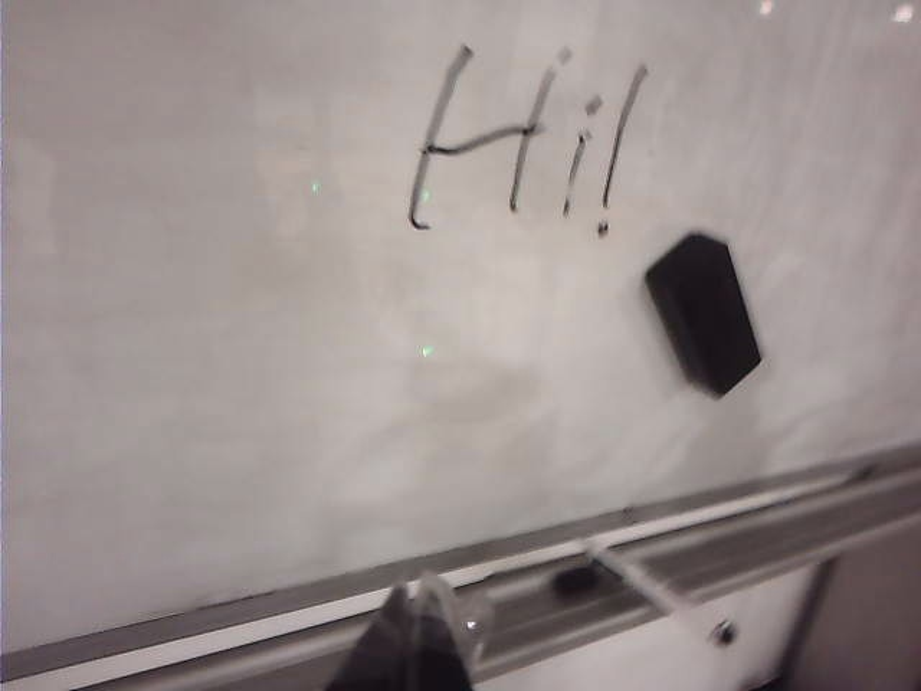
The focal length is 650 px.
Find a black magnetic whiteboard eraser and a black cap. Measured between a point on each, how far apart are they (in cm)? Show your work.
Black magnetic whiteboard eraser: pixel (704, 313), depth ≈ 44.4 cm
Black cap: pixel (577, 580), depth ≈ 49.4 cm
Difference across the image ≈ 21.4 cm
Depth difference = 49.4 − 44.4 = 5.0 cm
Distance = √(difference across the image² + depth difference²) = √(21.4² + 5.0²) = 22.0 cm
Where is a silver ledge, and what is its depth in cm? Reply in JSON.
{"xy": [677, 556], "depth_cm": 52.6}
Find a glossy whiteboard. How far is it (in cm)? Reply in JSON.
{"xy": [216, 331], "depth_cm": 32.0}
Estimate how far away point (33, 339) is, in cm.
28.5
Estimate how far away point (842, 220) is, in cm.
49.8
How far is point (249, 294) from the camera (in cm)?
32.0
